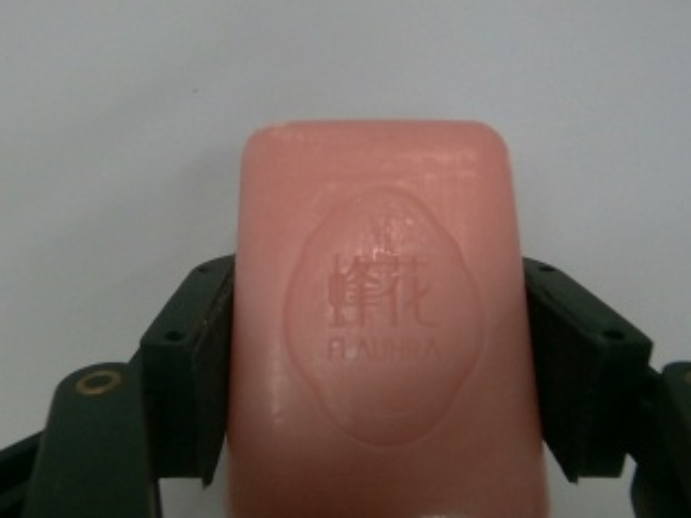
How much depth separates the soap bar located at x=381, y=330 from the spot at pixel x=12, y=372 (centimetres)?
3.4
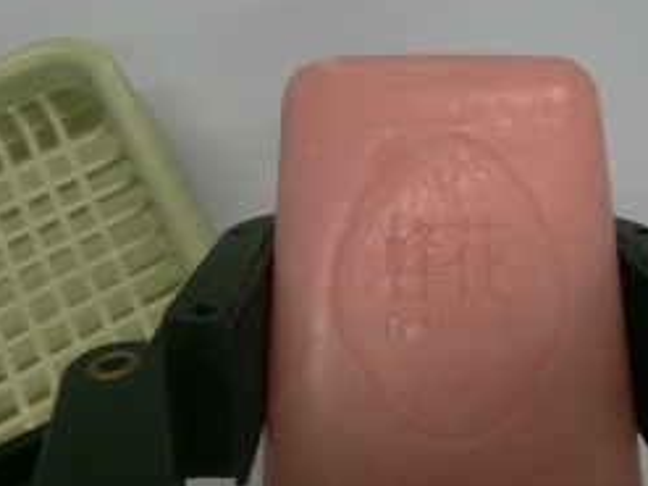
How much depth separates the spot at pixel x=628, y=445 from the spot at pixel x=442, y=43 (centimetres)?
13.2
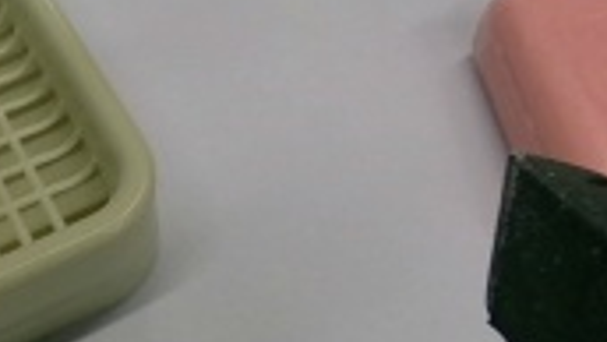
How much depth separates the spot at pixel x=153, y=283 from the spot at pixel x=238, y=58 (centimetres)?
4.8
